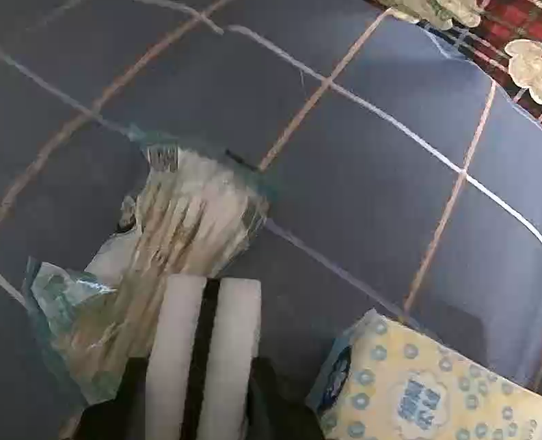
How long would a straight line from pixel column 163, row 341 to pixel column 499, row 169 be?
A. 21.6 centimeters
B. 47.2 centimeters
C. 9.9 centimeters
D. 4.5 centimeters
A. 21.6 centimeters
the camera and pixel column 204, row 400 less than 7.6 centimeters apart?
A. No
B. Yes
A. No
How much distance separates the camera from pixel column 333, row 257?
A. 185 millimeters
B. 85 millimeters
A. 185 millimeters
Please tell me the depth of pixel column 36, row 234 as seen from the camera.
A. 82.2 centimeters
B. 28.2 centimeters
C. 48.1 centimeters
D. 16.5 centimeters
D. 16.5 centimeters
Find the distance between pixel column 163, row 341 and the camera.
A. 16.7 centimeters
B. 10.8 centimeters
B. 10.8 centimeters
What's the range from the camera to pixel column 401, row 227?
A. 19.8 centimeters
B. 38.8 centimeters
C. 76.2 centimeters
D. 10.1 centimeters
A. 19.8 centimeters
